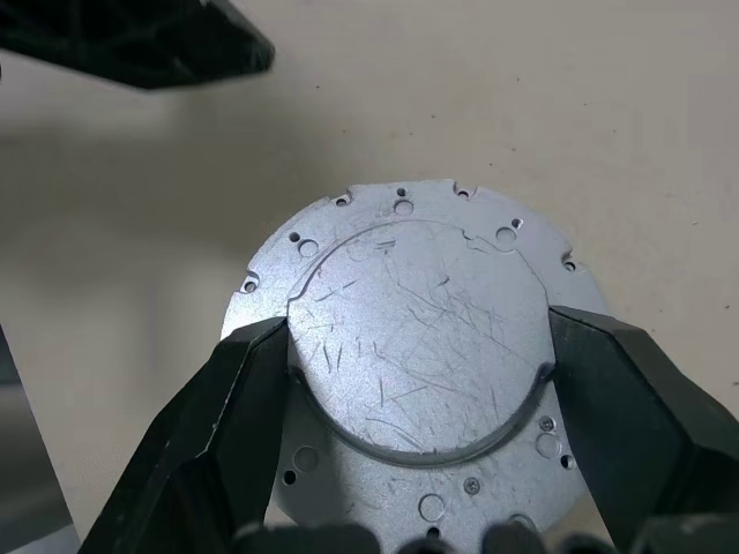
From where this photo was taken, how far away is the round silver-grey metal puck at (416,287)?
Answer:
10.0 centimeters
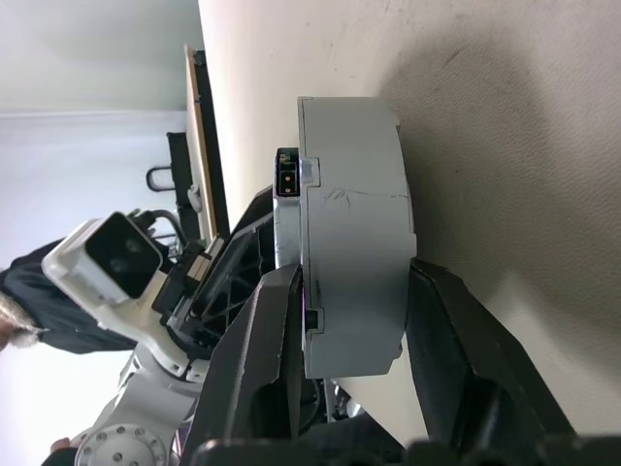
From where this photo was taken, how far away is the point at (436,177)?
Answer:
11.8 centimeters
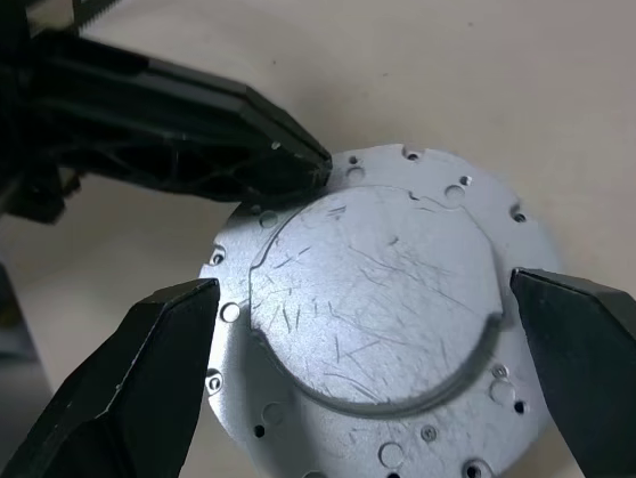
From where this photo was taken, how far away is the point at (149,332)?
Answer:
6.8 centimeters
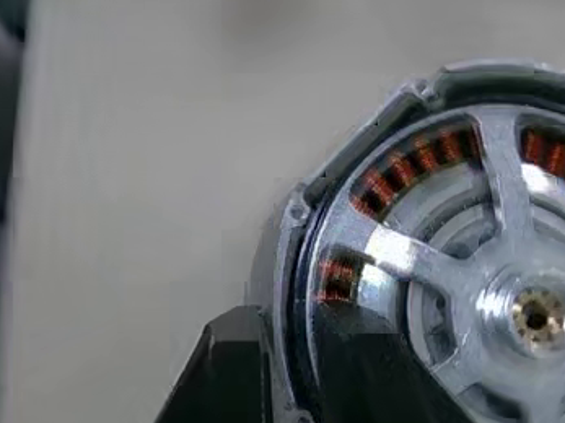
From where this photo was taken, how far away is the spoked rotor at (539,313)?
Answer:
10.7 centimeters
